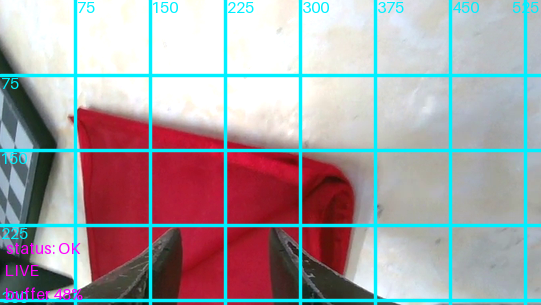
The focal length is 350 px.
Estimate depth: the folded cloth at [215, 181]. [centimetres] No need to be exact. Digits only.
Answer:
21
